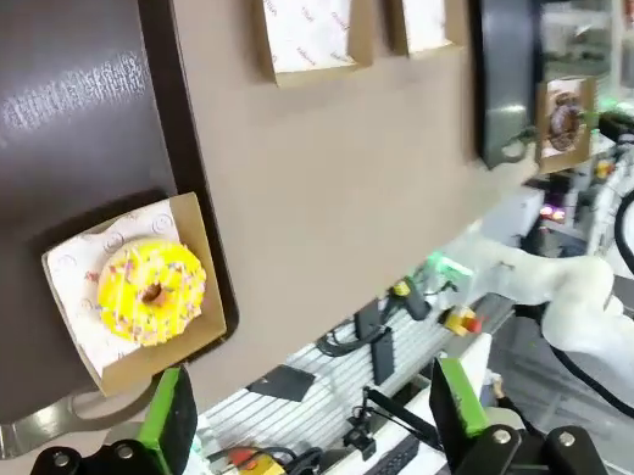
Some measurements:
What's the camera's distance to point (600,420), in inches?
Maybe 122.8 inches.
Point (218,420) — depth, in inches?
Approximately 26.5 inches.
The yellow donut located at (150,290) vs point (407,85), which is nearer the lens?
Looks like the yellow donut located at (150,290).
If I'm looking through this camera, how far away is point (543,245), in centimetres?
Point (543,245) sits about 248.9 centimetres away.
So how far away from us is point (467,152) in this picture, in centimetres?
Estimated at 67.3 centimetres.
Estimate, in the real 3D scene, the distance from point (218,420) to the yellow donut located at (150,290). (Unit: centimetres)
Around 42.6 centimetres, point to point.
